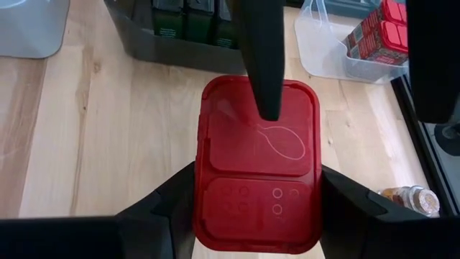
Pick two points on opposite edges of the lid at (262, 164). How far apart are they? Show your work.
True size ≈ 4.6 cm
Opposite edges: (196, 162), (320, 167)
Size in the image = √((320 - 196)² + (167 - 162)²) = 124 px
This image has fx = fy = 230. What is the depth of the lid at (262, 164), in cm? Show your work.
Depth = focal length × true size / size in the image = 230 × 4.6 / 124 = 8.5 cm
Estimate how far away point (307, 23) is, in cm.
41.9
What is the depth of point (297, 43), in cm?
39.3
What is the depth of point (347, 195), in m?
0.072
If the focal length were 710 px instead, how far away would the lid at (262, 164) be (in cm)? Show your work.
Depth = focal length × true size / size in the image = 710 × 4.6 / 124 = 26.3 cm
